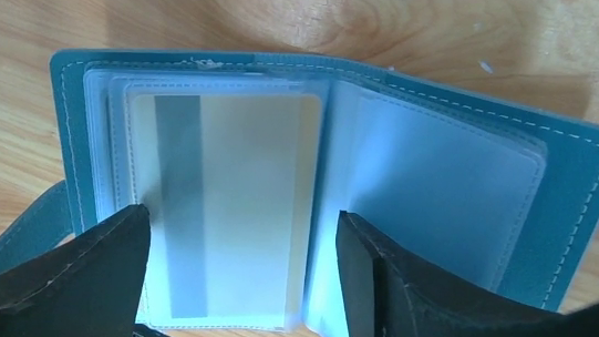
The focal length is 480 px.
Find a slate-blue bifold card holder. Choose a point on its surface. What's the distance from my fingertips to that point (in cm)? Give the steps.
Where the fingertips would meet: at (240, 218), depth ~ 14.9 cm
Slate-blue bifold card holder: at (252, 143), depth ~ 13.3 cm
Ahead = object depth - fingertip depth = 13.3 - 14.9 = -1.6 cm
Right of the fingertips ~ 0.4 cm
Down from the fingertips ~ -2.3 cm
Straight-line distance = sqrt(ahead**2 + right**2 + down**2) = sqrt((-1.6)**2 + 0.4**2 + (-2.3)**2) = 2.8 cm
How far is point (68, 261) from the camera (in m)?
0.097
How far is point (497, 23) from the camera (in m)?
0.122
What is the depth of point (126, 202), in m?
0.141
